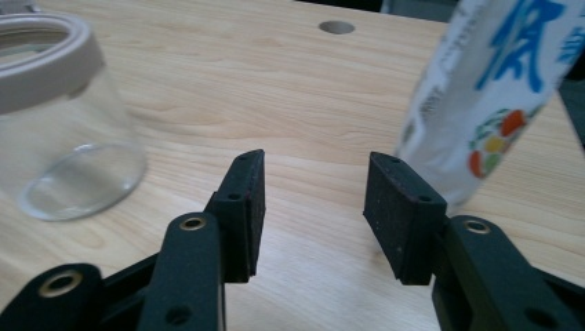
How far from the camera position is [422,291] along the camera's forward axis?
15.1 cm

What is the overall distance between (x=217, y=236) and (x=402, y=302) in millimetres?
120

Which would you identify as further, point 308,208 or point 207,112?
point 207,112

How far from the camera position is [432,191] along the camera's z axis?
0.256 ft

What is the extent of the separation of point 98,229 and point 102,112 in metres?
0.069

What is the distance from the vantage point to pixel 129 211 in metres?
0.184

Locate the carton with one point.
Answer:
[483,97]

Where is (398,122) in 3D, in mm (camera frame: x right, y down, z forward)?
(90, -37, 255)

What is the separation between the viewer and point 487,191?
201 mm

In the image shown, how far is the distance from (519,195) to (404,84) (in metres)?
0.147

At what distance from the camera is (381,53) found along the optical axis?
0.352 m

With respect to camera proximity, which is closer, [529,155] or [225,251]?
[225,251]

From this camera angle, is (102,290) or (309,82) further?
(309,82)

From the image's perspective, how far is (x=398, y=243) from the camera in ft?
0.267

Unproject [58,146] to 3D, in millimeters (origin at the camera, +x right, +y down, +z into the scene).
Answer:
(-116, -9, 148)

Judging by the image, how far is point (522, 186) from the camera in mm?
204

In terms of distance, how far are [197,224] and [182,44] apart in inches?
13.69

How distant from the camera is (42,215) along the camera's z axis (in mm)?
173
